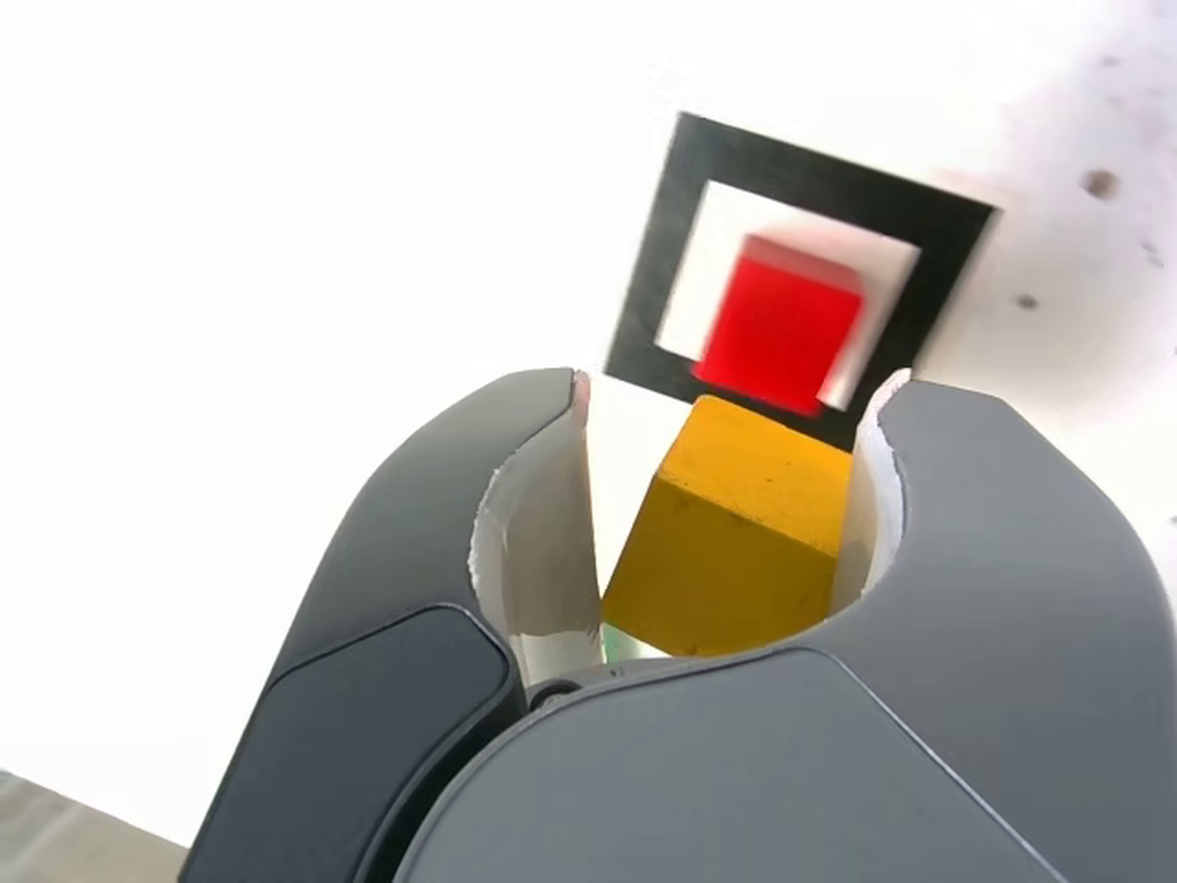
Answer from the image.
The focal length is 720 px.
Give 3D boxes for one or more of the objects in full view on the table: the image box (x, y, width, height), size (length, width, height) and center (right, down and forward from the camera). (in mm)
red cube: [695, 235, 168, 181]; [41, 39, 40]; [62, -40, 235] mm

